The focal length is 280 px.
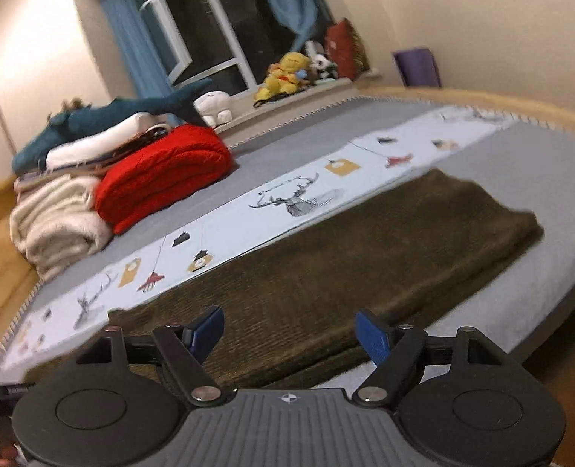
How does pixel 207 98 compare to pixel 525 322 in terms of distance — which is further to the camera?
pixel 207 98

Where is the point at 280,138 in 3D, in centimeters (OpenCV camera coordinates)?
(-3.4, -43.1, 123.7)

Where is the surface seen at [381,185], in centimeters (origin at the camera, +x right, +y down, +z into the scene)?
(18.6, -9.7, 53.3)

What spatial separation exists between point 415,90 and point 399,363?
49.71 inches

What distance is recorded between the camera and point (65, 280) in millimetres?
893

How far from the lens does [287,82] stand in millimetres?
1557

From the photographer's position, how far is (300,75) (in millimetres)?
1539

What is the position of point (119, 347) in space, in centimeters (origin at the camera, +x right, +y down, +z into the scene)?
(-5.3, 3.5, 7.2)

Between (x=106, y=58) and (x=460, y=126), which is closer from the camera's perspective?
(x=460, y=126)

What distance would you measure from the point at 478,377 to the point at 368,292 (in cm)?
25.2

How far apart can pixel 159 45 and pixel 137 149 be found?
1.281 meters

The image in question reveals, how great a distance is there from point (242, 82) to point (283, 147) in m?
1.460

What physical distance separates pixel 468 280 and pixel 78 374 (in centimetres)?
33.3

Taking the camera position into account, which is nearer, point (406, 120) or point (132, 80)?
point (406, 120)

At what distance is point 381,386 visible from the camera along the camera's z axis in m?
0.058

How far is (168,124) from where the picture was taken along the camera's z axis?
3.568 feet

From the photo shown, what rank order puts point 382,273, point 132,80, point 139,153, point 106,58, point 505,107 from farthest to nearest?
point 132,80
point 106,58
point 139,153
point 505,107
point 382,273

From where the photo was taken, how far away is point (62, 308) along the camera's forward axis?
2.221ft

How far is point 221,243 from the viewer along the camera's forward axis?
0.595 m

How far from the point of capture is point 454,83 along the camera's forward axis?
1.133 m

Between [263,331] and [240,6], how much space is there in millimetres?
2570

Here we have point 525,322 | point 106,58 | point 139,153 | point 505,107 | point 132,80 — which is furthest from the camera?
point 132,80

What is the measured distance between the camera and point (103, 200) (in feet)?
3.088
